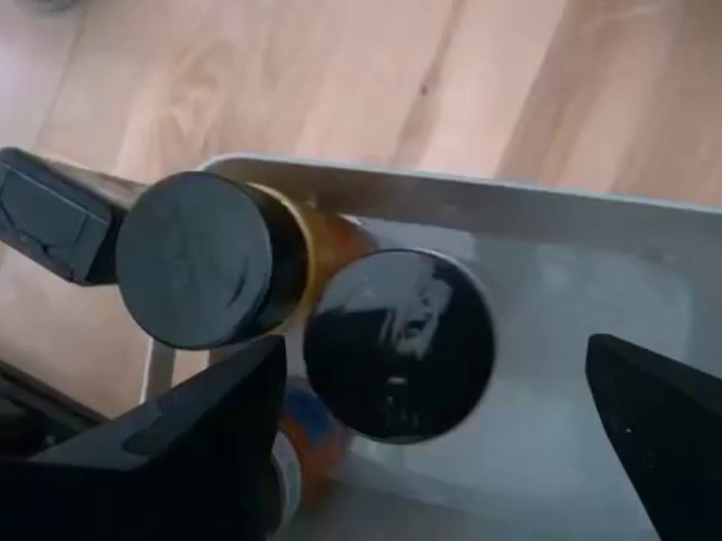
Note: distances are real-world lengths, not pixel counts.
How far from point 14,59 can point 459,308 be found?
0.30m

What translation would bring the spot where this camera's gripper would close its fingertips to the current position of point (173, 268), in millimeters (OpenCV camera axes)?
(-62, -21, 13)

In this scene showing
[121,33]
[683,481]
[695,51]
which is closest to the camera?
[683,481]

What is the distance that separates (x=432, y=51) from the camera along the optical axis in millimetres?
221

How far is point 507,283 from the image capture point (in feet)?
0.69

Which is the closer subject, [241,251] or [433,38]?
[241,251]

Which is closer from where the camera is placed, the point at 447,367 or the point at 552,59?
the point at 447,367

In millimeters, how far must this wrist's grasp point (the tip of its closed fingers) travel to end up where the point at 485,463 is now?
129

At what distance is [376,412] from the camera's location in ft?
0.35

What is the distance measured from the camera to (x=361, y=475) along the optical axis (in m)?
0.23

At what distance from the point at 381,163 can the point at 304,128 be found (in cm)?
4.2

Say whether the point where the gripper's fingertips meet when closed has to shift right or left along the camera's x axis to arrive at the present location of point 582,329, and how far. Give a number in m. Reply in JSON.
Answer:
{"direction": "right", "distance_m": 0.079}

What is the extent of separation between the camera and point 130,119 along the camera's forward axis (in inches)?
10.25

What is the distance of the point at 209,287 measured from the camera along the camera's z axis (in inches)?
4.66

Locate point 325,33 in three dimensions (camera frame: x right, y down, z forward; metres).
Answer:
(-0.017, -0.113, 0.234)

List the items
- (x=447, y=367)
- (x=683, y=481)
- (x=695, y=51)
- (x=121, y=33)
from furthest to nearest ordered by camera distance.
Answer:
(x=121, y=33), (x=695, y=51), (x=447, y=367), (x=683, y=481)

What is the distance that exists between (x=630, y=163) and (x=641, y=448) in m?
0.15

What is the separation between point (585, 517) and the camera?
0.20 metres

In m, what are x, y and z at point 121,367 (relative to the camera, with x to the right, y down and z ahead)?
(-0.125, 0.051, 0.260)

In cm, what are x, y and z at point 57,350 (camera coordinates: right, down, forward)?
(-16.4, 4.4, 27.1)

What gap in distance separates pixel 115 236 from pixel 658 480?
168 mm

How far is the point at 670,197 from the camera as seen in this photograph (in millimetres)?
196

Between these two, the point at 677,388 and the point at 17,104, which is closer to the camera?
the point at 677,388

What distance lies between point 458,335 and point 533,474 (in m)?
0.14

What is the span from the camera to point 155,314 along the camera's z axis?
0.12 m

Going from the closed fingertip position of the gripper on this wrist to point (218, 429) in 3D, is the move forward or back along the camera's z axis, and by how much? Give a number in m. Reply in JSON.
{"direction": "back", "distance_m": 0.032}

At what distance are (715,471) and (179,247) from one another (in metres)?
0.12
